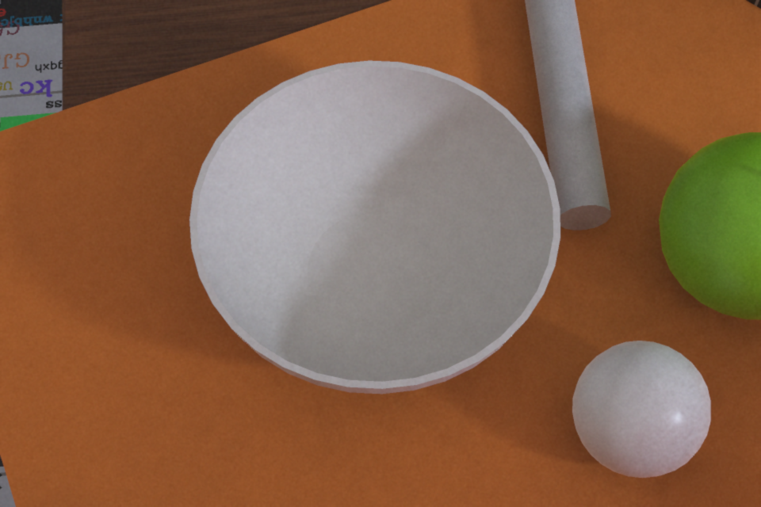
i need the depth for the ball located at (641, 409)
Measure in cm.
50.9
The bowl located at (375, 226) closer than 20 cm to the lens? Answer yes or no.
No
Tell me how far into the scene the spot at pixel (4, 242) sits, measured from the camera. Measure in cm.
60.1
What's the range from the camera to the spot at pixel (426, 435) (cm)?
56.0
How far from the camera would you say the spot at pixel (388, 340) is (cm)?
57.5
